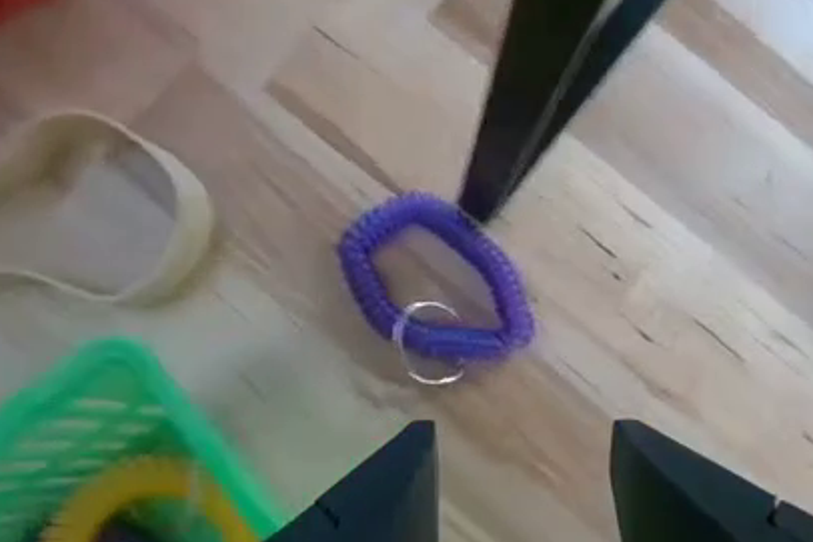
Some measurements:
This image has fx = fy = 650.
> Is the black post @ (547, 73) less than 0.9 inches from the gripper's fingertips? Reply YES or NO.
NO
